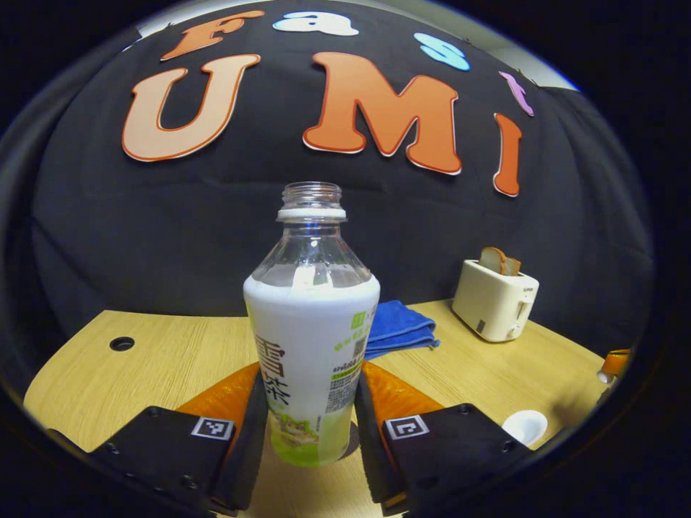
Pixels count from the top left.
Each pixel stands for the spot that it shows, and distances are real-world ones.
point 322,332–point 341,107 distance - 18.0 inches
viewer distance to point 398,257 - 19.5 inches
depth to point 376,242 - 18.5 inches
